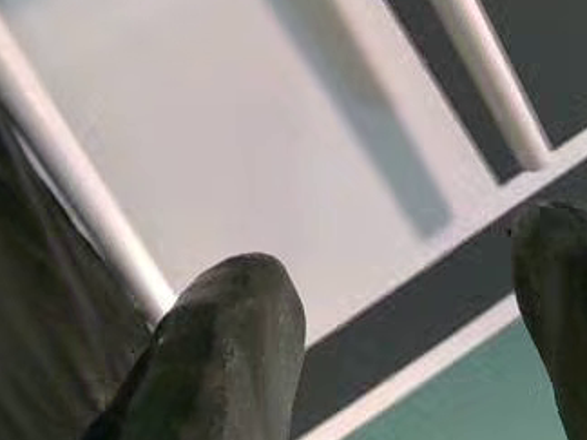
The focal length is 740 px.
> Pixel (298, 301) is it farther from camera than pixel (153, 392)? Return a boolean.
true
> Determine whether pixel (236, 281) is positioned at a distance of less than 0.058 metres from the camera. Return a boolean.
false
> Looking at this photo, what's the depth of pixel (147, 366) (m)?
0.073 metres
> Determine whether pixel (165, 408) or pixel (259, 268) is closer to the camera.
pixel (165, 408)
